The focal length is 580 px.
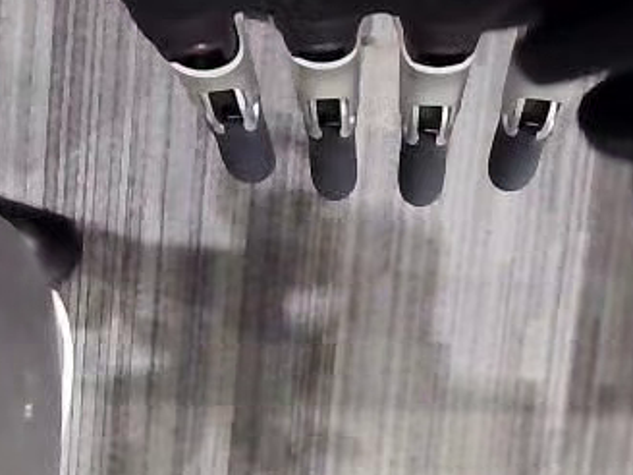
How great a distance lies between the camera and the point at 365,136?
59.2 centimetres

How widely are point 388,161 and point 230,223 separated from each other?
0.164 m

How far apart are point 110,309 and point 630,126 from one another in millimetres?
528

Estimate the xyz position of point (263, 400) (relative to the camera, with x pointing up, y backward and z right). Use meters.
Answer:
(-0.157, -0.562, -0.051)

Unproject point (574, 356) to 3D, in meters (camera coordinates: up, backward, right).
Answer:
(-0.129, -0.611, 0.286)

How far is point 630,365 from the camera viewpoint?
2.037 ft

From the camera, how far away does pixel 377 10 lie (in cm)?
8.9

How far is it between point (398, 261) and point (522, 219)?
0.144 m

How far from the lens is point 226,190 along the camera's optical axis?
0.569m

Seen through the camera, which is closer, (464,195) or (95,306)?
(95,306)

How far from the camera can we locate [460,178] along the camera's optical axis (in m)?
0.602

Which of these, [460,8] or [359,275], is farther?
[359,275]

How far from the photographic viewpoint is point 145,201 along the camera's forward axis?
21.92 inches

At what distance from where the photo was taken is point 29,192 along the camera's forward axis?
1.780 feet

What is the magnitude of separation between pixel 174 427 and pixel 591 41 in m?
0.544

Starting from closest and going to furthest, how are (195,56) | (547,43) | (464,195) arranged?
(547,43)
(195,56)
(464,195)

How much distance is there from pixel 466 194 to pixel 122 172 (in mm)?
322

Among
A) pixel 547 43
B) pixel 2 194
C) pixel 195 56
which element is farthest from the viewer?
pixel 2 194

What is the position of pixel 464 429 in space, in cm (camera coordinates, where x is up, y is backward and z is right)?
(-20.2, -58.8, 15.6)

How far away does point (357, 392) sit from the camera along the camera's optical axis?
0.575 meters

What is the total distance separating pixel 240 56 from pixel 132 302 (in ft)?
1.514

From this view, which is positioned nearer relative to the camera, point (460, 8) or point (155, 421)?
point (460, 8)

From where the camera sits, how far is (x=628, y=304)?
62.4 cm
